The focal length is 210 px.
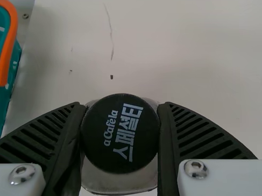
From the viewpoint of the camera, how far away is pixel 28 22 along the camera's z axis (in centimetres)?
31.6

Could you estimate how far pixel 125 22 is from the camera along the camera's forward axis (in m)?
0.328

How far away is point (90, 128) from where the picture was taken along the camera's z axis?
0.101 meters

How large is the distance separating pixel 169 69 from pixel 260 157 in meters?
0.173

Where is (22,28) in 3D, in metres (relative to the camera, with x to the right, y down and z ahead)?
(-0.167, -0.107, 0.320)

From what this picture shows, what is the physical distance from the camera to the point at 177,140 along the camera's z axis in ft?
0.292

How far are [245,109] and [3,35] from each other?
1.073ft

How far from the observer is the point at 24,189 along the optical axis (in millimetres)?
62

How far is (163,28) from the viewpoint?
331 mm

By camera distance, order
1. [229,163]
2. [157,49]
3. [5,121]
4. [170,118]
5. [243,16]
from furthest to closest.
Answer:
1. [243,16]
2. [157,49]
3. [5,121]
4. [170,118]
5. [229,163]

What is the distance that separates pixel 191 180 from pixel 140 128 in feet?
0.132

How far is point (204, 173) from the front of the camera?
66 millimetres

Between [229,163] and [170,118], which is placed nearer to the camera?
[229,163]

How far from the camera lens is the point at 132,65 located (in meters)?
0.305

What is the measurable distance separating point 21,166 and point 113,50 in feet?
0.852

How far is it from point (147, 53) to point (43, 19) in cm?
16.7

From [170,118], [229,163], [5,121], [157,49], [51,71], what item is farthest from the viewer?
[157,49]

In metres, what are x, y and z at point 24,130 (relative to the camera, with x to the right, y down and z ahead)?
(-0.047, 0.014, 0.095)

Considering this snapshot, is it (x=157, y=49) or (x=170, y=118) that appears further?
(x=157, y=49)

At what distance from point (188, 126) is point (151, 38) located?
247 mm

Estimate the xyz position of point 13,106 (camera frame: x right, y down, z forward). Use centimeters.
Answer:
(-15.1, 1.1, 27.3)

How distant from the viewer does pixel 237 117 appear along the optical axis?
0.295m
